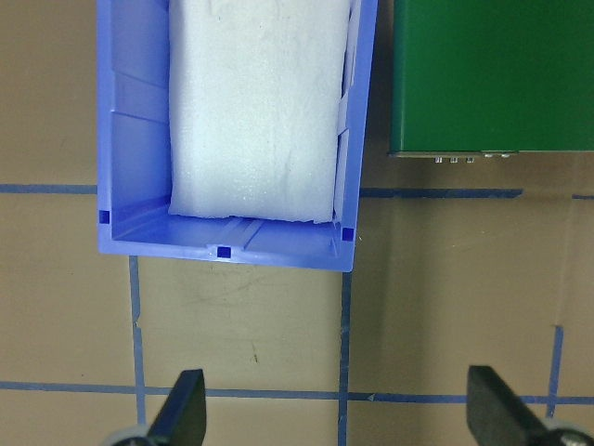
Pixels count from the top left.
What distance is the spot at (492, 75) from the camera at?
About 37.1 cm.
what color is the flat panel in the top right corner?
It's dark green.
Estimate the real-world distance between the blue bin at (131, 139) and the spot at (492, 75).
About 31.2 cm.
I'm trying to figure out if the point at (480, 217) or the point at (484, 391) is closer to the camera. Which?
The point at (484, 391).
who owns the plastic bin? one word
Unknown
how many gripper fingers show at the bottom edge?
Two gripper fingers are visible.
